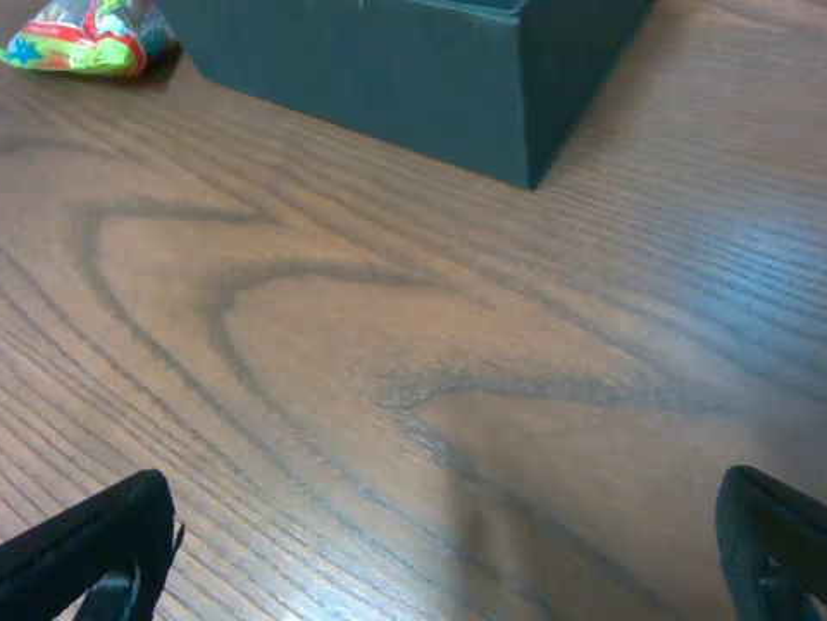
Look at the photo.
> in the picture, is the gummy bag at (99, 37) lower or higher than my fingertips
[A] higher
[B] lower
A
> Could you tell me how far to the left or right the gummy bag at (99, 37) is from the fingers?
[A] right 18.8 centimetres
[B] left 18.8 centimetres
B
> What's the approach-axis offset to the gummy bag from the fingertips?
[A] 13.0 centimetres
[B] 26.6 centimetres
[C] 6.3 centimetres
B
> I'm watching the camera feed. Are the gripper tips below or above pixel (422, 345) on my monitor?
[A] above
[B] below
B
